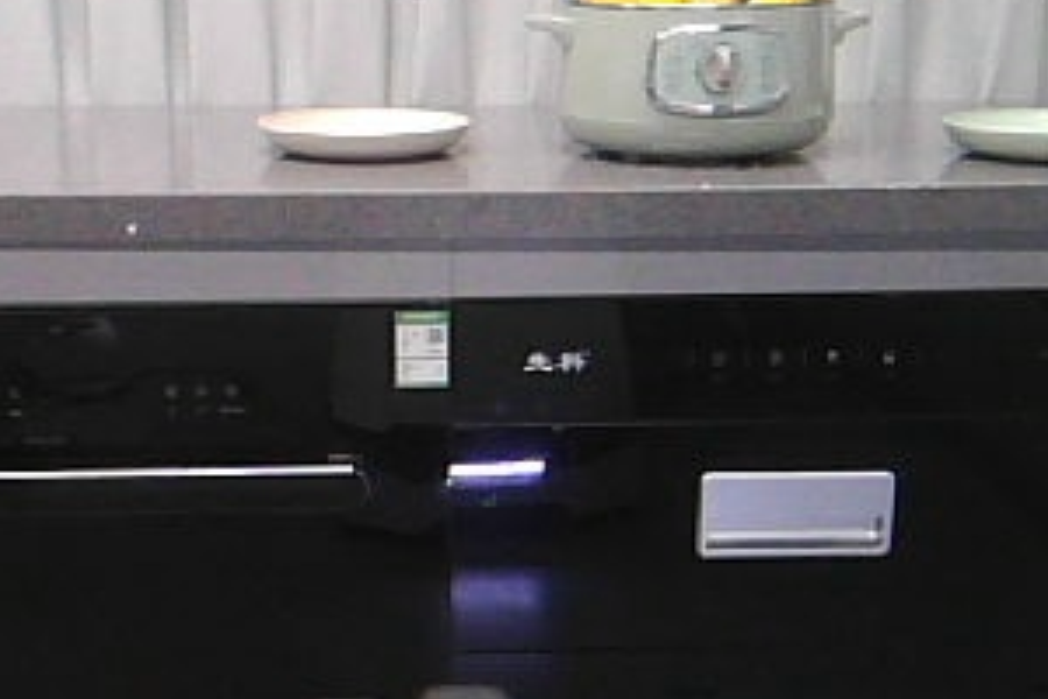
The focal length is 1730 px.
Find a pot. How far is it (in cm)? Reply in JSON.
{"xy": [700, 82], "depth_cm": 142.7}
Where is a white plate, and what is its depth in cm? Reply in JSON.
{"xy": [326, 134], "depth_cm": 148.9}
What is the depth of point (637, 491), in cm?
143.8
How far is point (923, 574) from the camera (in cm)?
147.1
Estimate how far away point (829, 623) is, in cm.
148.0
